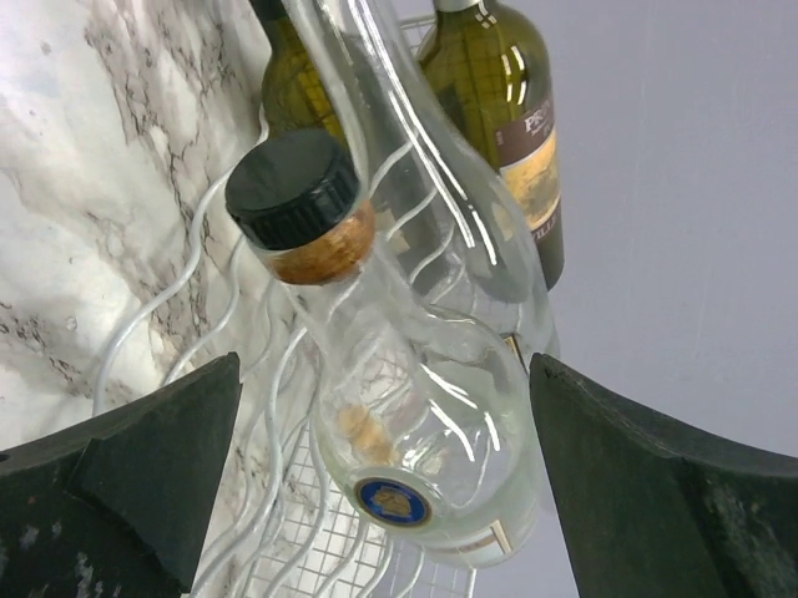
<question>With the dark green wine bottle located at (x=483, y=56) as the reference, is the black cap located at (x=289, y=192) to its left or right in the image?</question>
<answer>Left.</answer>
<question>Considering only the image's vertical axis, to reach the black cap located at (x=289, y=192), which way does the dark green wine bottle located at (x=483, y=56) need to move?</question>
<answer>Down.</answer>
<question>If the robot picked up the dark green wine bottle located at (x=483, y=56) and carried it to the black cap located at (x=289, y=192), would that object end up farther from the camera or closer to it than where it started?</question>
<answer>Closer.</answer>
